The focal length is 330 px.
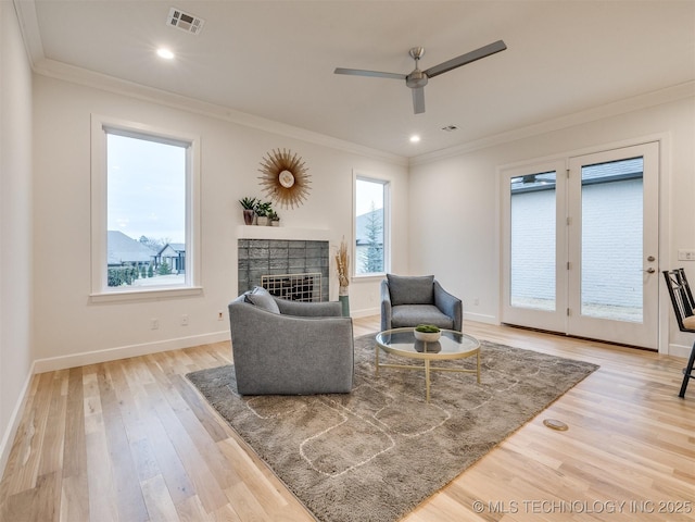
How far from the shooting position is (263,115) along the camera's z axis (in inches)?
163

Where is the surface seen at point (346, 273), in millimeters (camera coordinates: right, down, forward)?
(-8, 188, 5012)

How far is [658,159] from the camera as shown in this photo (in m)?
3.51

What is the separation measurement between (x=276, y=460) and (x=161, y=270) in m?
2.75

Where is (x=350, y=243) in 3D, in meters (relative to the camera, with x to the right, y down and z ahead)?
(0.04, -0.28, 5.28)

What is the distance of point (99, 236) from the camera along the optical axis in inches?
126

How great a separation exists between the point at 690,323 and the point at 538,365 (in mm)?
1123

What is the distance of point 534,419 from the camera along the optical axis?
217cm

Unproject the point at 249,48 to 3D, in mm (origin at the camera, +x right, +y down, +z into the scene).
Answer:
(-810, -1750, 2740)

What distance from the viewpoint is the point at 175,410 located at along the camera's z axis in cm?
227

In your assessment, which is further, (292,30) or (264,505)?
(292,30)

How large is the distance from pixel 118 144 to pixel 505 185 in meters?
4.79

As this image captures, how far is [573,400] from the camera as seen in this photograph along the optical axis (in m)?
2.43

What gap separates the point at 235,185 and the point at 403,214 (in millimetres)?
3097

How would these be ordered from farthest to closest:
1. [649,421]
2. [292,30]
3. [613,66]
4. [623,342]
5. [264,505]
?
[623,342] > [613,66] > [292,30] > [649,421] > [264,505]

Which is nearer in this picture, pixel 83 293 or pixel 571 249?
pixel 83 293

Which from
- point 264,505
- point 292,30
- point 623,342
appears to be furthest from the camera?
point 623,342

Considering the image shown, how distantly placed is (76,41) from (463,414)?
4.04 metres

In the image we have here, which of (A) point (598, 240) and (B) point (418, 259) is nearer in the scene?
(A) point (598, 240)

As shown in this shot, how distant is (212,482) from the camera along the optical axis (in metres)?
1.57

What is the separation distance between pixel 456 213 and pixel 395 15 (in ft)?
11.3

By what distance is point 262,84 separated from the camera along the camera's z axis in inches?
131

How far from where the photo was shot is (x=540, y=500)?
4.77 ft
